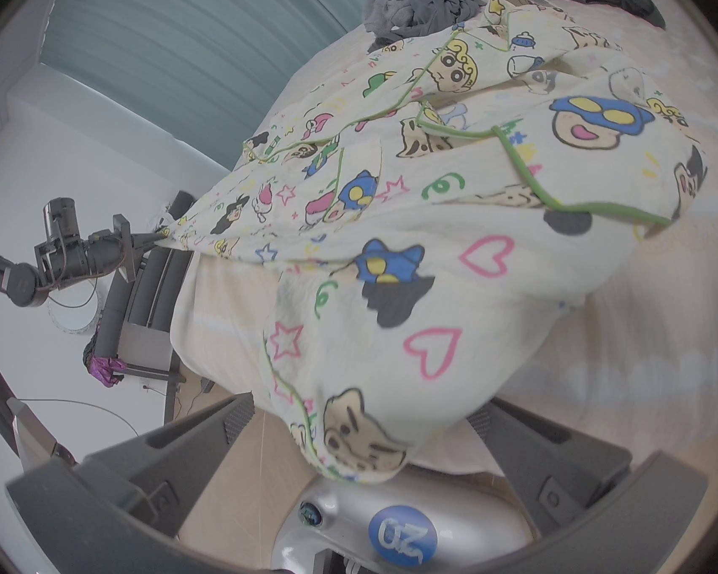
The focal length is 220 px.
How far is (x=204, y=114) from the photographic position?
126.1cm

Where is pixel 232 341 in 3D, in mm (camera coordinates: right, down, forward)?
(-128, 55, 197)

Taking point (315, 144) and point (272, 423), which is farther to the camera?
point (272, 423)

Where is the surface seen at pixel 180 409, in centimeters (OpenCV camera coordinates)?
(-145.5, 101.4, 131.1)

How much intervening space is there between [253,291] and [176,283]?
6.026 ft

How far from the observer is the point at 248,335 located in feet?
0.58

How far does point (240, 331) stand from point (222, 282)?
9.6cm

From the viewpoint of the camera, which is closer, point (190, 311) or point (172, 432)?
point (172, 432)

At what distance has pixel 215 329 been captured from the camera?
0.749 ft

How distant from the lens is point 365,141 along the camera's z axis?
0.16 metres

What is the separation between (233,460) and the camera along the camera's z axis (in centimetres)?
77.9

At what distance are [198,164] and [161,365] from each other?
1.90 m

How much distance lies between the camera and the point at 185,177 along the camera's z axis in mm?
1503

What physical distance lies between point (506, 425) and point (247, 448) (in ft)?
3.60

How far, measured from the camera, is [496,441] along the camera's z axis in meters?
0.06

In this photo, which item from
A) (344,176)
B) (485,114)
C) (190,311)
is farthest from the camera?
(190,311)

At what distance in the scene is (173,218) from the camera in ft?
4.71

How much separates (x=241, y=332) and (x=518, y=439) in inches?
8.27

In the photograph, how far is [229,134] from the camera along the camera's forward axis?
1.50 metres

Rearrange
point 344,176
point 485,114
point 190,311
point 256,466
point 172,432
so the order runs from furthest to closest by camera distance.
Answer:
point 256,466
point 190,311
point 344,176
point 485,114
point 172,432

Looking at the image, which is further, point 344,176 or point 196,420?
point 344,176

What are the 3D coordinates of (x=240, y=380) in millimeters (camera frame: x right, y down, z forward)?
(-116, 93, 188)

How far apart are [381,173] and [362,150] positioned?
38mm
